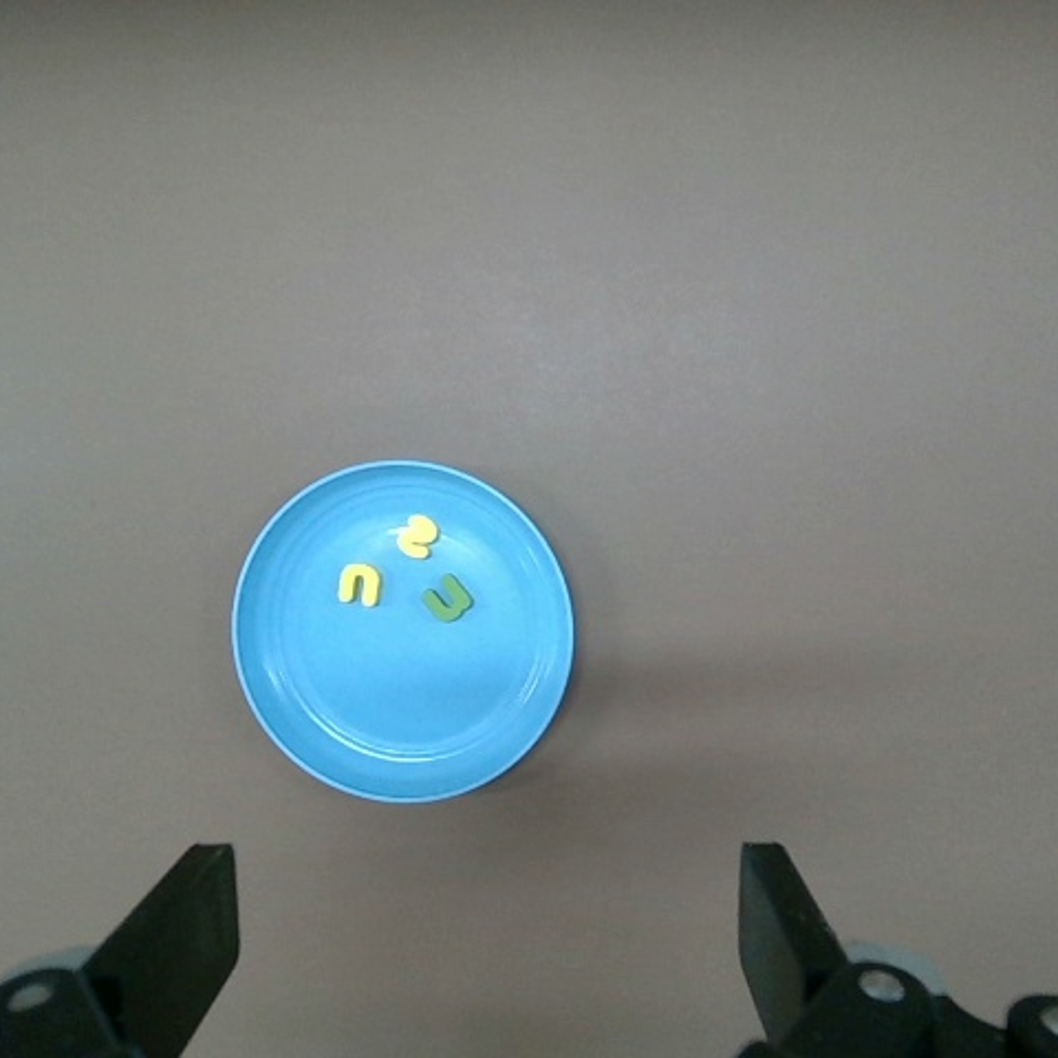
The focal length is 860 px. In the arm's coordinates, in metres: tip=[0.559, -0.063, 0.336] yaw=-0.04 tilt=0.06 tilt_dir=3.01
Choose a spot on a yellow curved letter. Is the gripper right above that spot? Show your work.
Yellow curved letter: at (360, 580)
Where the gripper would land: (564, 601)
Gap right in the image ≈ -0.121 m
Gap up in the image ≈ 0.011 m
Image right, in the arm's axes = (cos(yaw), sin(yaw)) = (cos(-0.04), sin(-0.04)) = (0.999, -0.040)
Image up, in the arm's axes = (-sin(yaw), cos(yaw)) = (0.040, 0.999)
Move = gap right × image right + gap up × image up = -0.121 × (0.999, -0.040) + 0.011 × (0.040, 0.999) = (-0.120, 0.016) m
Target = tip + move = (0.559, -0.063) + (-0.120, 0.016) = (0.439, -0.047) m
Length of the move = √((-0.120)² + 0.016²) = 0.121 m
Lined up (within 0.02 m)? 0.121 ≥ 0.02, so no
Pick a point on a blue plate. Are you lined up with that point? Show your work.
Blue plate: at (274, 642)
Where the gripper would land: (564, 601)
Gap right in the image ≈ -0.172 m
Gap up in the image ≈ -0.025 m
Image right, in the arm's axes = (cos(yaw), sin(yaw)) = (cos(-0.04), sin(-0.04)) = (0.999, -0.040)
Image up, in the arm's axes = (-sin(yaw), cos(yaw)) = (0.040, 0.999)
Move = gap right × image right + gap up × image up = -0.172 × (0.999, -0.040) + (-0.025) × (0.040, 0.999) = (-0.173, -0.018) m
Target = tip + move = (0.559, -0.063) + (-0.173, -0.018) = (0.386, -0.081) m
Length of the move = √((-0.173)² + (-0.018)²) = 0.174 m
Lined up (within 0.02 m)? 0.174 ≥ 0.02, so no
